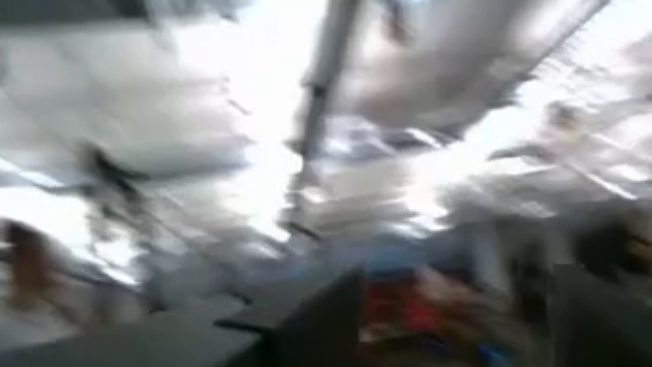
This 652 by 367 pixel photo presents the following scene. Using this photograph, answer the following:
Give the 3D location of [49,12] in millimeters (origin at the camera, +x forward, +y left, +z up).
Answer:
(2391, 990, 618)

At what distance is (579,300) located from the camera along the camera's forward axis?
0.088 m

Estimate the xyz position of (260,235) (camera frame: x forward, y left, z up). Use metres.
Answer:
(3.969, 0.389, -0.329)

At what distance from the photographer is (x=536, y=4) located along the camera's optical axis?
264.9 cm

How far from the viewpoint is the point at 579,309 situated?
0.087 meters

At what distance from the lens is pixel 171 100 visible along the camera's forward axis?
2.977 m

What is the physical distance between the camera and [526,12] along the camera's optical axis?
8.795ft

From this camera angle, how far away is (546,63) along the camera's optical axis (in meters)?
2.986

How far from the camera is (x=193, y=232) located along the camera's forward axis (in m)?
3.879

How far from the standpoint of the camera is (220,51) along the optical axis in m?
2.683

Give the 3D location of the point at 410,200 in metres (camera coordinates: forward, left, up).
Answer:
(4.010, -0.558, -0.114)

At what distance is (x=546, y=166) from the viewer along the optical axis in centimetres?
386.2
